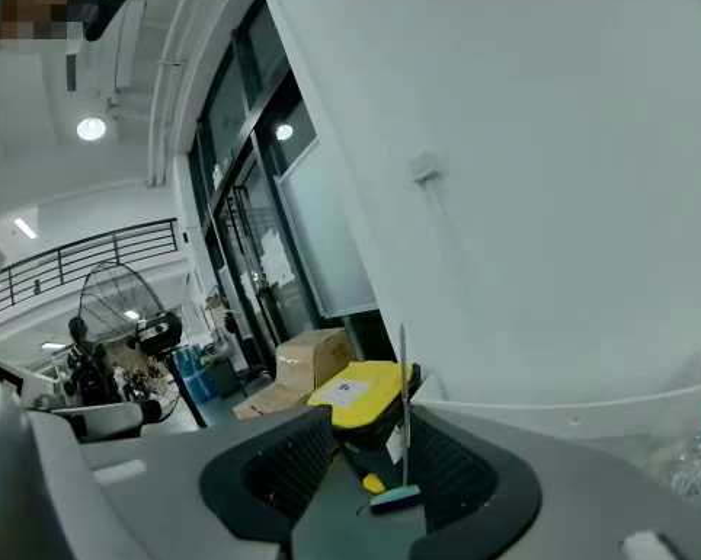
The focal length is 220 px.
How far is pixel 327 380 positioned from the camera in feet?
3.724

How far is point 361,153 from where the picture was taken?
81.7 centimetres

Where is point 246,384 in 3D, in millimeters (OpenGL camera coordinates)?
(-1577, -1522, -2907)

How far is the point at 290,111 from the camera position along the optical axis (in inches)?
63.26

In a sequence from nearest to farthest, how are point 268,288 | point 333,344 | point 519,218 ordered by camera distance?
1. point 519,218
2. point 333,344
3. point 268,288

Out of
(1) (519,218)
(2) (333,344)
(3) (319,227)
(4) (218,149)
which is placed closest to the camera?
(1) (519,218)

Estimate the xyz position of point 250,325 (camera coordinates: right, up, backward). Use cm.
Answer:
(-138.4, -60.1, -287.4)

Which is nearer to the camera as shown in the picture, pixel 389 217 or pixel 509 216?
pixel 509 216

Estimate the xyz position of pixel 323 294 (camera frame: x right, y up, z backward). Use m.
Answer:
(-0.217, -0.115, -1.754)

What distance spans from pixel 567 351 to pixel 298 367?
1.264 m

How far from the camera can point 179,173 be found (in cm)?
348.3

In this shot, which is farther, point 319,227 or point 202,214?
point 202,214

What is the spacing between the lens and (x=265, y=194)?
6.489 ft

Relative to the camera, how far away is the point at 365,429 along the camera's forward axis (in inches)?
24.58

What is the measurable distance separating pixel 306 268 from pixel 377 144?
1200mm

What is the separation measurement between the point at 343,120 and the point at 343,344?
1153 millimetres

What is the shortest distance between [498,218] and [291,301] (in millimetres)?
1839

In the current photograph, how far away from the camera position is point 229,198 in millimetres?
2456

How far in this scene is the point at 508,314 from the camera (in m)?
0.581

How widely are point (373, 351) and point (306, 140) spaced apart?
1.795 m

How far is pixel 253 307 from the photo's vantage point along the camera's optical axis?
9.151 ft

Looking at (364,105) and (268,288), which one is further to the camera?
(268,288)

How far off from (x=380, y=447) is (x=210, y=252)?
4.024m
